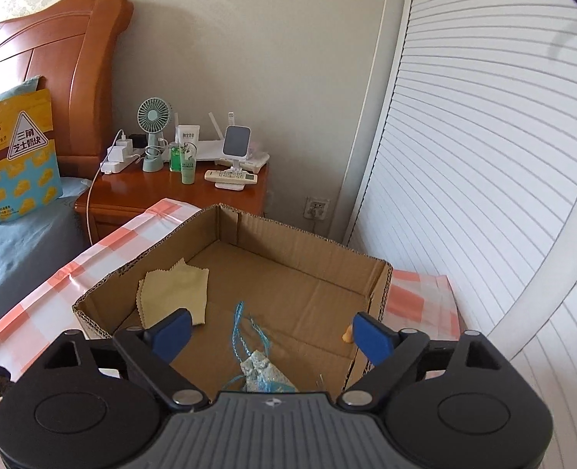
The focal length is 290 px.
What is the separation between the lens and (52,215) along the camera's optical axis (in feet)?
1.74

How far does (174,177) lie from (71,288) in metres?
0.47

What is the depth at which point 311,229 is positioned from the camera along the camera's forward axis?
110.0 cm

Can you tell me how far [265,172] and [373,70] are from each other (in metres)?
0.47

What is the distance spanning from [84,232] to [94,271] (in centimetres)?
37.8

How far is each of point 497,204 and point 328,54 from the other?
0.67 meters

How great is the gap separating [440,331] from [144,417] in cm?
38.7

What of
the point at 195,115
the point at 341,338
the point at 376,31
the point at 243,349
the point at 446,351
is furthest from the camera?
the point at 195,115

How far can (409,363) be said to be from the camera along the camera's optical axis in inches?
2.95

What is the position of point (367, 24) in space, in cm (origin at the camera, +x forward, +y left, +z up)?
(68.1, -24.6, 64.2)

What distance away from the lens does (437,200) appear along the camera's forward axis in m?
0.51

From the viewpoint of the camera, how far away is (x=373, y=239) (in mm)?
819

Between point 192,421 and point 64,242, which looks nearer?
point 192,421

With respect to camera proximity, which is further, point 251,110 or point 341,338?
point 251,110

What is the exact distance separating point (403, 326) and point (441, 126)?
1.344 ft

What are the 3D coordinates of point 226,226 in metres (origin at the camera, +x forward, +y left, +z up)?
(0.395, 0.086, 0.012)

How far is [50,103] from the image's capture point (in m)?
0.45

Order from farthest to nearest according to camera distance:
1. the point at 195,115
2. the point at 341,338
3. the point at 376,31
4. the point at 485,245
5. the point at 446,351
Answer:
the point at 195,115, the point at 376,31, the point at 485,245, the point at 341,338, the point at 446,351

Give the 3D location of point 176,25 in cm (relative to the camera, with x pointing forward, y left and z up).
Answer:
(66.5, 33.3, 65.2)

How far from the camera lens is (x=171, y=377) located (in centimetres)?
6.6

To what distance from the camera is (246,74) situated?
0.78m

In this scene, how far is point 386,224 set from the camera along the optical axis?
0.74m

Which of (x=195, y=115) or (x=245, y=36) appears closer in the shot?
(x=245, y=36)
